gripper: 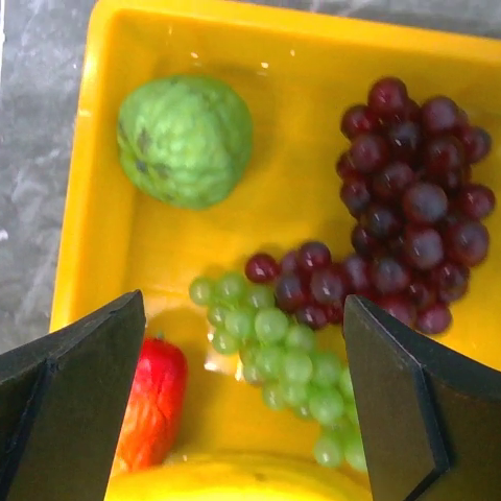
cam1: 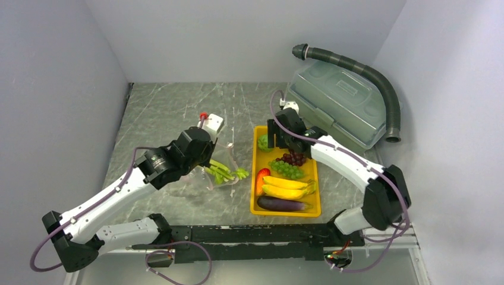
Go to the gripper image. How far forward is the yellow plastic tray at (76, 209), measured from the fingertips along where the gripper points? 8.2 cm.
